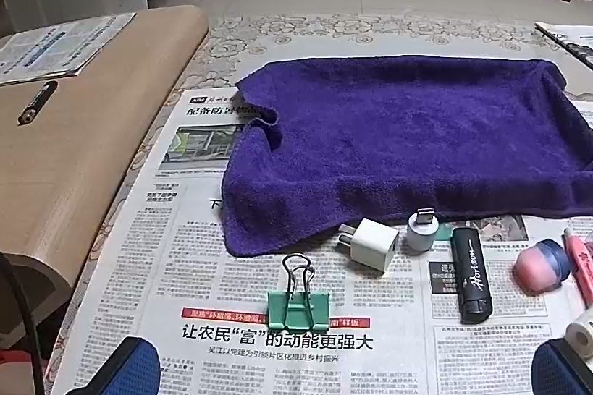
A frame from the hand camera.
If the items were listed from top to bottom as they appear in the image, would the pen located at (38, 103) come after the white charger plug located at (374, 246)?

no

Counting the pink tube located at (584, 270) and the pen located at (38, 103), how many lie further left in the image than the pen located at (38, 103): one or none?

none

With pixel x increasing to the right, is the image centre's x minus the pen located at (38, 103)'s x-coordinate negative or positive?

positive

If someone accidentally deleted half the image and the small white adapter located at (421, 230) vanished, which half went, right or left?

right

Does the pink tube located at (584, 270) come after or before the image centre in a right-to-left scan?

before

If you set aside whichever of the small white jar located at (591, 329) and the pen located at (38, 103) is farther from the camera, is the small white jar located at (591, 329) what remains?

yes

